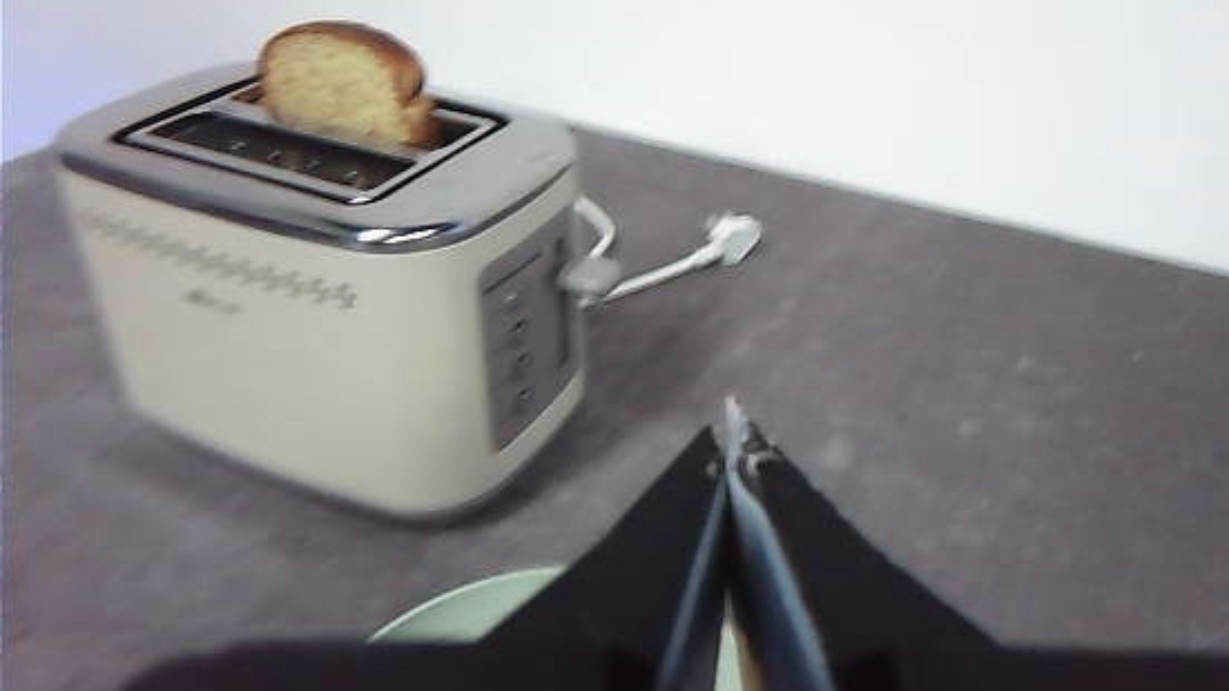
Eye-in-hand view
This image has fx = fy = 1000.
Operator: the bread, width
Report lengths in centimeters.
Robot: 5.8 centimeters
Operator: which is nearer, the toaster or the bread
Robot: the toaster
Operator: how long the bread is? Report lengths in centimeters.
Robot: 9.2 centimeters
